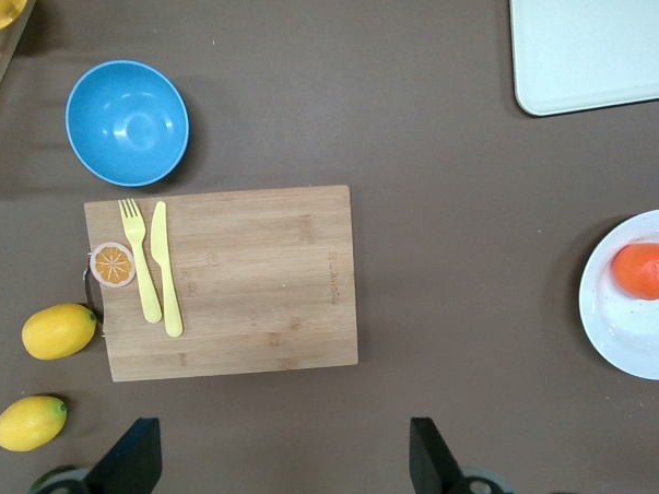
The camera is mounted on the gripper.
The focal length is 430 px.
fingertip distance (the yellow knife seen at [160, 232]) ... 0.41 metres.
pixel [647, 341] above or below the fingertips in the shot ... Above.
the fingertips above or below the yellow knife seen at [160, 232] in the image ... Below.
